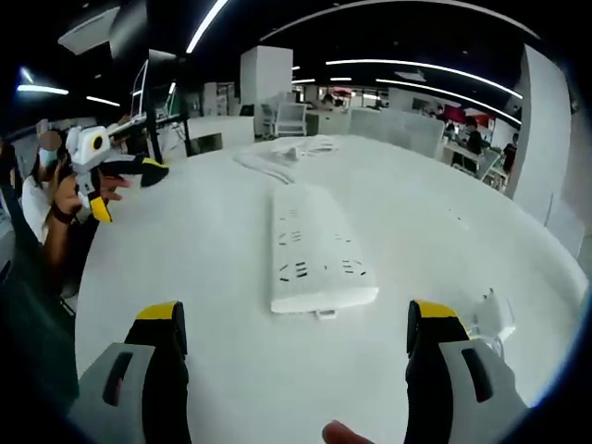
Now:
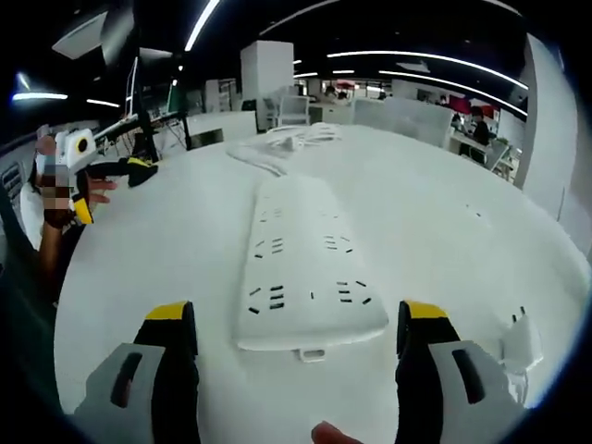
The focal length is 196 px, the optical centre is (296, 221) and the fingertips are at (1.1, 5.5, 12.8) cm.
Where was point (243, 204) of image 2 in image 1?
[253, 209]
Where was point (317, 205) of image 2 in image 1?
[325, 208]
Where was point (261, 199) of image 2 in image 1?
[276, 202]
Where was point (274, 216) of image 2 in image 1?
[290, 216]
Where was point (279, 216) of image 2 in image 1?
[294, 216]
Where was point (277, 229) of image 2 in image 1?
[294, 225]
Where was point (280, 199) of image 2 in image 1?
[292, 203]
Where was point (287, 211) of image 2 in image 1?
[299, 212]
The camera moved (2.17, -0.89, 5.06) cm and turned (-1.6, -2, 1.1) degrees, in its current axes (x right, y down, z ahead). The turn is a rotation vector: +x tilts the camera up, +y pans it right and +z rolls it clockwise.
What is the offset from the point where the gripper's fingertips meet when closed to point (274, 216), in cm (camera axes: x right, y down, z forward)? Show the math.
Match in image 1: (290, 216)
Lens distortion: small
Corrected for the turn = (290, 216) rotated by (1.6, 2, -1.1) degrees = (297, 211)
Parallax in x = 297 - 274 = 23 px
Pixels from centre = 297 - 296 = 1 px
Depth = (focal length * move right - pixels from centre * move ahead) / parallax = (196 * 2.17 - 1 * 5.06) / 23 = (425.32 - 5.06) / 23 = 420.26 / 23 = 18.3 cm
Right of the camera = (x - centre x) * depth / focal length = (274 - 296) * 18.3 / 196 = -2.1 cm
Down from the camera = (y - centre y) * depth / focal length = (216 - 221) * 18.3 / 196 = -0.5 cm
Offset = (right, down, depth) - fingertips = (-2.1, -0.5, 18.3) - (1.1, 5.5, 12.8) = (-3.2, -6.0, 5.5) cm
Between the fingers? no
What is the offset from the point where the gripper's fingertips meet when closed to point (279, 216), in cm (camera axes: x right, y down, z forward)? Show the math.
Match in image 1: (294, 216)
Lens distortion: small
Corrected for the turn = (294, 216) rotated by (1.6, 2, -1.1) degrees = (301, 210)
Parallax in x = 301 - 279 = 22 px
Pixels from centre = 301 - 296 = 5 px
Depth = (focal length * move right - pixels from centre * move ahead) / parallax = (196 * 2.17 - 5 * 5.06) / 22 = (425.32 - 25.3) / 22 = 400.02 / 22 = 18.2 cm
Right of the camera = (x - centre x) * depth / focal length = (279 - 296) * 18.2 / 196 = -1.6 cm
Down from the camera = (y - centre y) * depth / focal length = (216 - 221) * 18.2 / 196 = -0.5 cm
Offset = (right, down, depth) - fingertips = (-1.6, -0.5, 18.2) - (1.1, 5.5, 12.8) = (-2.7, -6.0, 5.4) cm
Between the fingers? no
